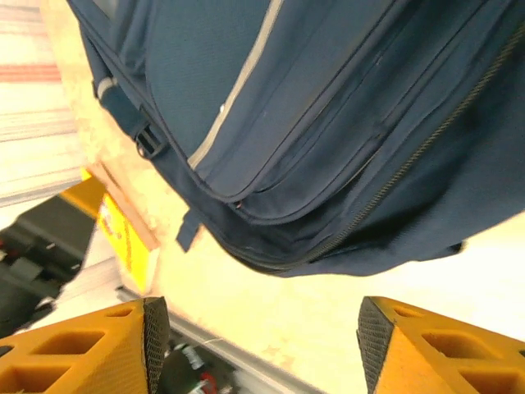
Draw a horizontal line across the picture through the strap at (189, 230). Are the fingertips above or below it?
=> Below
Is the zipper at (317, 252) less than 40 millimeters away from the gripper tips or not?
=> No
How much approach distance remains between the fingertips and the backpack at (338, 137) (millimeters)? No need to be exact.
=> 84
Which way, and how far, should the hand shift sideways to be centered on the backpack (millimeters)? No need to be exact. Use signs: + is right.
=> 35
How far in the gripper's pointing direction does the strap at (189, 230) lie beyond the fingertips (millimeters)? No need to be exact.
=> 269
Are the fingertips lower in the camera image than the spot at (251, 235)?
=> Yes
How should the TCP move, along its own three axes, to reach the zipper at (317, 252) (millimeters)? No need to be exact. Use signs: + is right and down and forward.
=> [27, 28, 71]
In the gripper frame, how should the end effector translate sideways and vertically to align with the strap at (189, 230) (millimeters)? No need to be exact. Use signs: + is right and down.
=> [-95, 139]
